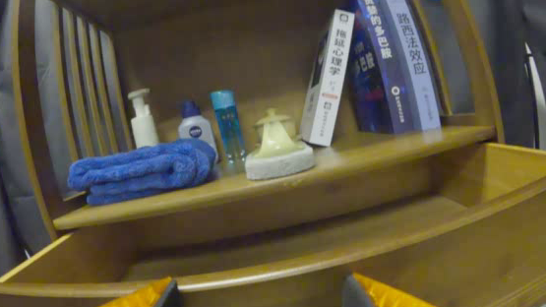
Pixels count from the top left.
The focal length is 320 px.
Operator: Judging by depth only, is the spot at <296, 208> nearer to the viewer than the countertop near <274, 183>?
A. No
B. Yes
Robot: A.
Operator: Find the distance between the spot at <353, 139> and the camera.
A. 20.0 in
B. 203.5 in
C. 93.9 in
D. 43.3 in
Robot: A.
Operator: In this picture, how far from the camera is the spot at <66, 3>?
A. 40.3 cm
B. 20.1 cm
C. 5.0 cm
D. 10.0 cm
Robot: A.
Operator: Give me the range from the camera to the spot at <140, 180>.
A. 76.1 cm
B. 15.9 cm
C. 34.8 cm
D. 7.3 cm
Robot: C.
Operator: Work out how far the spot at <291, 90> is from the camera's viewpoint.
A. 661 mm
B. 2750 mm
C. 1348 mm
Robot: A.
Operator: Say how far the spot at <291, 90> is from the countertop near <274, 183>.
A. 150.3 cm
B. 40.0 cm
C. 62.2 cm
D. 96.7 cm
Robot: B.
